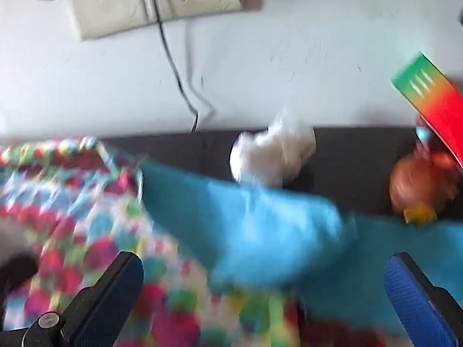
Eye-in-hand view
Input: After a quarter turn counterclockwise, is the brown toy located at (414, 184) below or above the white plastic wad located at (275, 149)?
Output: above
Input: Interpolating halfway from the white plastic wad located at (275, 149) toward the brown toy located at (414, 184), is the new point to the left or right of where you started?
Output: right
